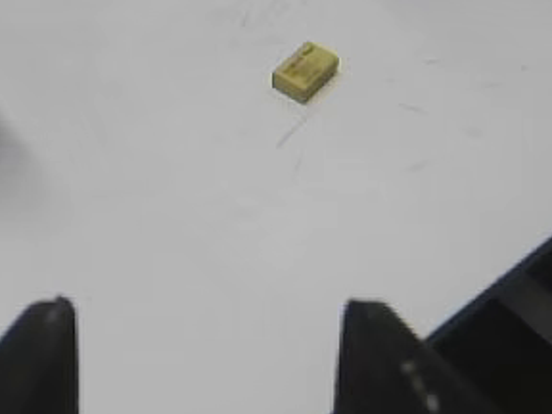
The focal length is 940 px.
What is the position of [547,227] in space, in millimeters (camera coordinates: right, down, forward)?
(124, 8, 454)

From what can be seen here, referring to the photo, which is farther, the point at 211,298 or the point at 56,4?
the point at 56,4

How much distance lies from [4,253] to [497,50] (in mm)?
286

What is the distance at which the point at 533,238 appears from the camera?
1.477 feet

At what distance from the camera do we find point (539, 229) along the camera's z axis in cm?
45.3

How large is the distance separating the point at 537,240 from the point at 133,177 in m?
0.19

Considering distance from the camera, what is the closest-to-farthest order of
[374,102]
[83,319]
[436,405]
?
1. [436,405]
2. [83,319]
3. [374,102]

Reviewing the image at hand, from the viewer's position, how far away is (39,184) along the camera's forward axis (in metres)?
0.45

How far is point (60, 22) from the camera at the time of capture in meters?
0.52

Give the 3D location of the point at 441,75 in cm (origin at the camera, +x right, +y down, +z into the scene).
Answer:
(8.9, -7.1, 51.2)

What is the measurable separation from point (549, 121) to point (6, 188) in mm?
275

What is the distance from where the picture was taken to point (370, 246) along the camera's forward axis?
44.0 cm

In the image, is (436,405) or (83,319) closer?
(436,405)

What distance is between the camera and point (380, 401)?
100 mm

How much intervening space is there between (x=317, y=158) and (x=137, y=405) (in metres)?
0.15

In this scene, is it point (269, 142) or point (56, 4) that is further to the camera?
point (56, 4)

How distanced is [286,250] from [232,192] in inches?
1.62

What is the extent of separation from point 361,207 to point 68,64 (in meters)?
0.18

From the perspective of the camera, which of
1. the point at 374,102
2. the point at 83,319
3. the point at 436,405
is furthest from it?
the point at 374,102

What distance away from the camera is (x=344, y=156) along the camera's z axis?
473mm

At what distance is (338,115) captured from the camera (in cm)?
48.9

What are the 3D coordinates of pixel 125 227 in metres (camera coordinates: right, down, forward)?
(-0.070, 0.010, 0.438)

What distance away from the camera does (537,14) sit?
547 millimetres
